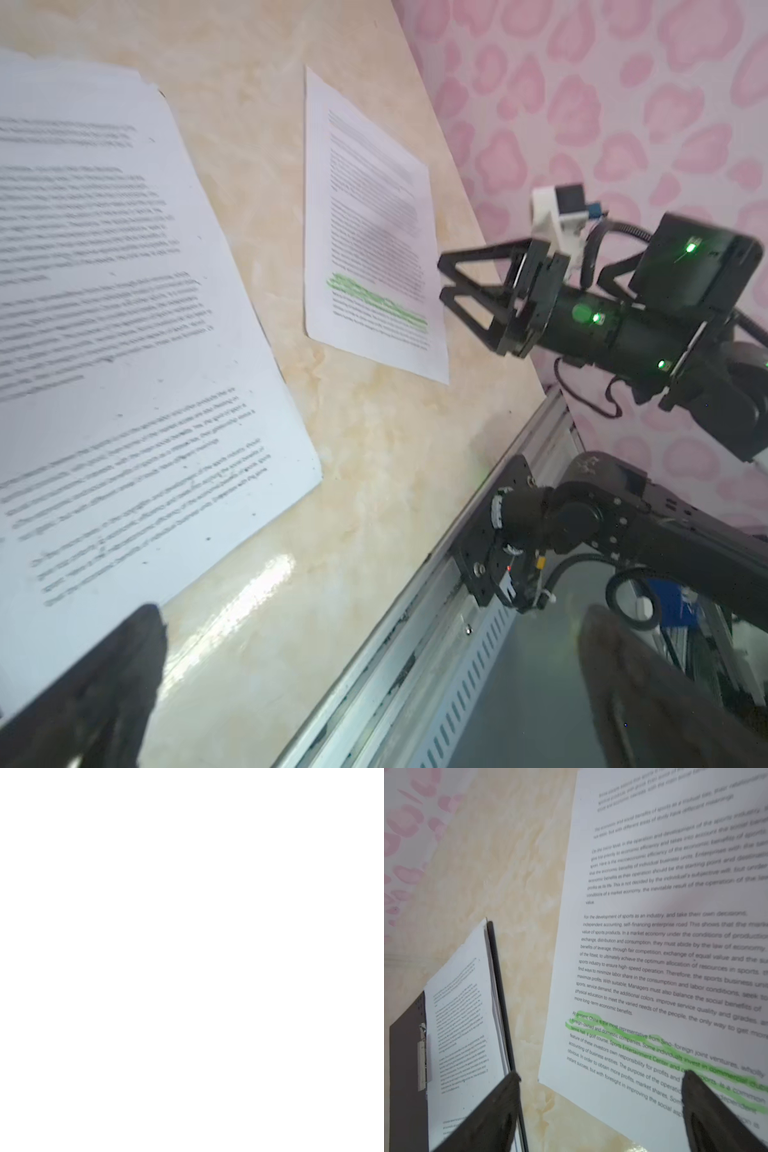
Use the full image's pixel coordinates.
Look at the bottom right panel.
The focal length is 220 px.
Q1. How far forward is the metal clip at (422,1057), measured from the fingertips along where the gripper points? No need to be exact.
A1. around 18 centimetres

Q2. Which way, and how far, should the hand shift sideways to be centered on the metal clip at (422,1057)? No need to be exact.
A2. left 28 centimetres

